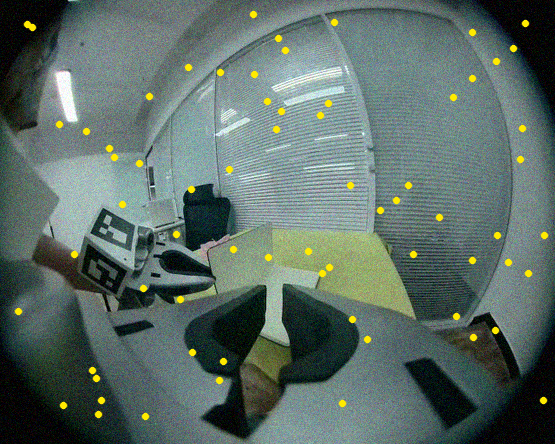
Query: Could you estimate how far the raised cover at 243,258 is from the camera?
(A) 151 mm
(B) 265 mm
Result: B
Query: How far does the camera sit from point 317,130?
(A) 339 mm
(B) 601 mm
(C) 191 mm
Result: B
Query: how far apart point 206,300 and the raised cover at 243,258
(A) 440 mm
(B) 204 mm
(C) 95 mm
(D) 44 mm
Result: B
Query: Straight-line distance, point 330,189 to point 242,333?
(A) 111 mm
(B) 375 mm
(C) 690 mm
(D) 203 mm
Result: C
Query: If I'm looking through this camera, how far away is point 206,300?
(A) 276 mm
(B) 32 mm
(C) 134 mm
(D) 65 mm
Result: D
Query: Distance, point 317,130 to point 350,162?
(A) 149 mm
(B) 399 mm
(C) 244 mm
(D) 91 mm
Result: C
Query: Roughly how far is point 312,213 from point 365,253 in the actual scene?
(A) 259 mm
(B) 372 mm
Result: B
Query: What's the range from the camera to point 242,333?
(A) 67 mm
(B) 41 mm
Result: A
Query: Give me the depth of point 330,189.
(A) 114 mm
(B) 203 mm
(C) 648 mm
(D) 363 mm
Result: C
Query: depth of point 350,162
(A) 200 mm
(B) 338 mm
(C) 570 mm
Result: C
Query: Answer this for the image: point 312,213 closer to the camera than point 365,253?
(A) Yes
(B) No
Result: B
